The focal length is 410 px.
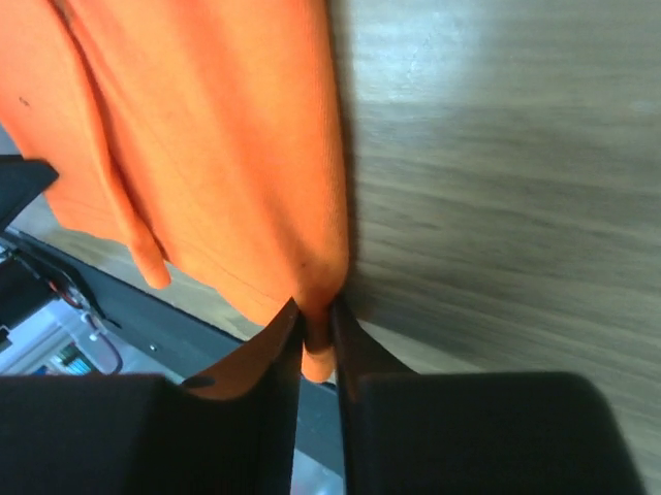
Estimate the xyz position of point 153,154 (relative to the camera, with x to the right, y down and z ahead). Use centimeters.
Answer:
(-6.5, -3.4, 14.5)

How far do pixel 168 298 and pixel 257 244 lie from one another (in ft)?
0.52

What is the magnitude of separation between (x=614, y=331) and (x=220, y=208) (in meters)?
0.12

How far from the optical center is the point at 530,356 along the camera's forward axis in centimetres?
11.2

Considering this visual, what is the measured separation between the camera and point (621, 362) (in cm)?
9.6

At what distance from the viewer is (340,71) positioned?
3.50 inches

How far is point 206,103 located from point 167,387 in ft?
0.31

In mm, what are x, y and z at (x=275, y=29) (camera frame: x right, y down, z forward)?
(-12, -47, 85)

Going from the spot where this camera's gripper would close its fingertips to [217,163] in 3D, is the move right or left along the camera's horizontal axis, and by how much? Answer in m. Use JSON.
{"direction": "left", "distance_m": 0.030}

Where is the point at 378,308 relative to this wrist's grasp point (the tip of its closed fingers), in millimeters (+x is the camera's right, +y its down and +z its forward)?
(21, 0, -11)

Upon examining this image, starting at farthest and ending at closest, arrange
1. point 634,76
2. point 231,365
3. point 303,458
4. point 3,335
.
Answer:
point 3,335 → point 303,458 → point 231,365 → point 634,76

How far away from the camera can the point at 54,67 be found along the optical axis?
0.15 m

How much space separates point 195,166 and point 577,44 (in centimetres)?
11.0

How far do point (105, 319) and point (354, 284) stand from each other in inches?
15.24

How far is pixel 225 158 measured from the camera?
4.75 inches

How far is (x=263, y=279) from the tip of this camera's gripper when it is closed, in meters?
0.02

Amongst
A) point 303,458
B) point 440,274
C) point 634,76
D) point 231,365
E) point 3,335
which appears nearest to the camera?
point 634,76

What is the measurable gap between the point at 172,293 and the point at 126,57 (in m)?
0.16

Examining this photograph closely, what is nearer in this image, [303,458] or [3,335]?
[303,458]

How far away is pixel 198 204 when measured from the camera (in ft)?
0.48

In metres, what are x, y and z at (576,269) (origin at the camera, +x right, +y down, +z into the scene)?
(0.053, 0.004, 0.087)

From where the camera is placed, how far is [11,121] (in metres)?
0.20

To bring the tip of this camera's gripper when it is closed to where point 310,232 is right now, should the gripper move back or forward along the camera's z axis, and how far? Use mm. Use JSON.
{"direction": "back", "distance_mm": 31}

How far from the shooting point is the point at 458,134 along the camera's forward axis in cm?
8.3

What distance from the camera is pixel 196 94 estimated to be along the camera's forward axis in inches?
4.40

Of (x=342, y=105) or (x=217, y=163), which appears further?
(x=217, y=163)

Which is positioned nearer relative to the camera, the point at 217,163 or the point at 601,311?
the point at 601,311
